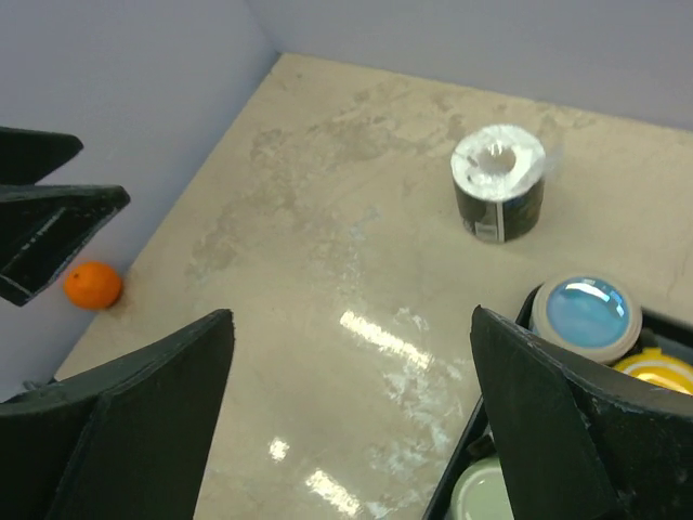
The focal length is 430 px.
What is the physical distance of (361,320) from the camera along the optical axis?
21.61 inches

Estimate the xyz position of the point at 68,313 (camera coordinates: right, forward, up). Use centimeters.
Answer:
(-47.0, 69.1, -7.7)

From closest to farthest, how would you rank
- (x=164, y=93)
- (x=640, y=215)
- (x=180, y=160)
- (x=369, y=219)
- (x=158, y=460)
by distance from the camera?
(x=158, y=460)
(x=640, y=215)
(x=369, y=219)
(x=164, y=93)
(x=180, y=160)

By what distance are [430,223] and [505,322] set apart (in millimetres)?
458

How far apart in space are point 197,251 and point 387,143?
1.134 ft

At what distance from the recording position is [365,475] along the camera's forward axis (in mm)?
474

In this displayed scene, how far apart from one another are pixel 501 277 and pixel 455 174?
0.14 m

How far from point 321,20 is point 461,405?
24.60 inches

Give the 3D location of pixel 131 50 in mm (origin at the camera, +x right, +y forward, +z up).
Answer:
(-331, 623, 320)

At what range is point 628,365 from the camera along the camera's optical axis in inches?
14.14

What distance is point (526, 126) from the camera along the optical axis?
0.58 metres

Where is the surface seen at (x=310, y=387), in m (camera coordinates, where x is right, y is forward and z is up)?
(-0.056, 0.535, -0.152)

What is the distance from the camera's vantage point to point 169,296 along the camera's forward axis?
0.67m

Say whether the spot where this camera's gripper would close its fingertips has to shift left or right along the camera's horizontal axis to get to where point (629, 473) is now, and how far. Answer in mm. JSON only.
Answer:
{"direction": "right", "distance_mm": 44}

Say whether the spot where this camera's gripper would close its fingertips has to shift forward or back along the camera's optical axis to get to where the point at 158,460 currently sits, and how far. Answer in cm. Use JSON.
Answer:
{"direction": "back", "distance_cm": 5.4}

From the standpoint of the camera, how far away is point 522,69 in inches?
22.32

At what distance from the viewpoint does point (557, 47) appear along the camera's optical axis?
1.682 ft

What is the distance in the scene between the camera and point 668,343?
1.403ft

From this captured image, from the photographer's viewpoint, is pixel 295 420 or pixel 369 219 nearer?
pixel 295 420

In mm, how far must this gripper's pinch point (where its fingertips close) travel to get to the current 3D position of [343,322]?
409

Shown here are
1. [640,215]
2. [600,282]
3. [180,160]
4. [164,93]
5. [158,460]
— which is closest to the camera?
[158,460]

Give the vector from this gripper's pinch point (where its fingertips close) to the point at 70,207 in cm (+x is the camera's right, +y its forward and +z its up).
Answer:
(-16.1, 9.2, 5.2)

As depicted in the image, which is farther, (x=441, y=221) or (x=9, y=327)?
(x=9, y=327)

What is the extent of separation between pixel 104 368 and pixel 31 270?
7.74 inches

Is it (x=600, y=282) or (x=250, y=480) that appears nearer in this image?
(x=600, y=282)

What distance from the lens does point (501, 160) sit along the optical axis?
0.46 metres

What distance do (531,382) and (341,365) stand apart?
447 millimetres
